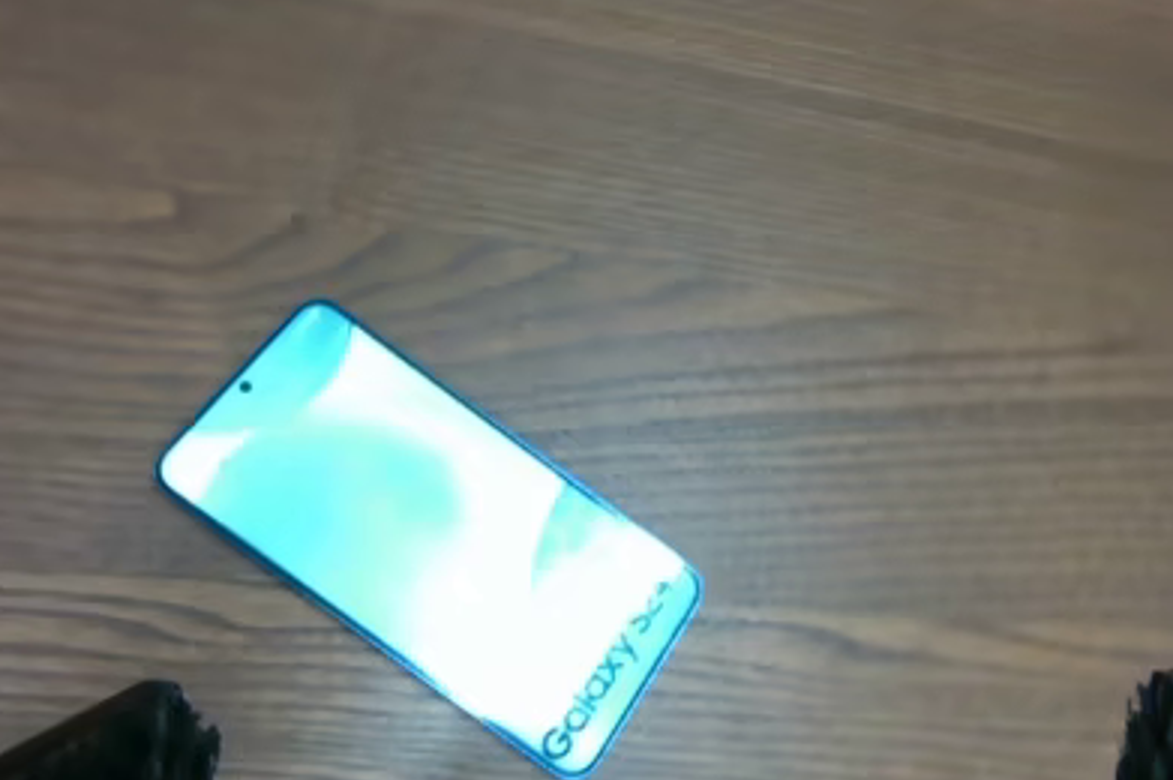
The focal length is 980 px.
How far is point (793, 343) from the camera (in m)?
0.363
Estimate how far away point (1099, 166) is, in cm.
43.9
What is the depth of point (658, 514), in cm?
32.8
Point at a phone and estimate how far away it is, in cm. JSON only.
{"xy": [430, 529], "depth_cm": 29.5}
